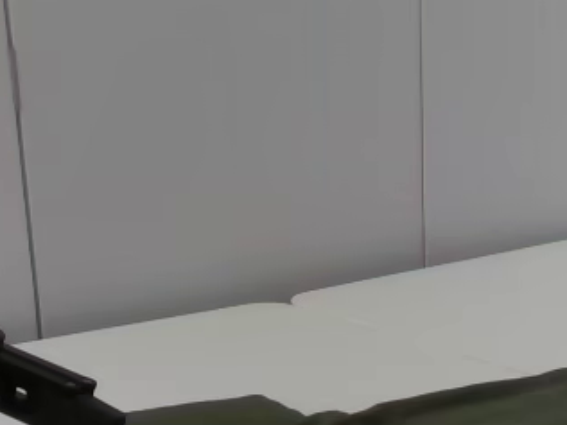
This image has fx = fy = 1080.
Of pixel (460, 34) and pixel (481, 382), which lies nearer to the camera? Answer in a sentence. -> That's pixel (481, 382).
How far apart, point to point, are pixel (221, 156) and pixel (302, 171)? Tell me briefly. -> Roughly 8.4 centimetres.
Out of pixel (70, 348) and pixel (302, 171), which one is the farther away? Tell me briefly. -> pixel (302, 171)
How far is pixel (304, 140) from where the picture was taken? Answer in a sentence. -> Pixel (304, 140) sits about 99.9 centimetres away.
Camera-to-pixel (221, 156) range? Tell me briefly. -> Maybe 95.8 centimetres.
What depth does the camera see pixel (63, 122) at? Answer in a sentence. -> The depth is 88.1 centimetres.
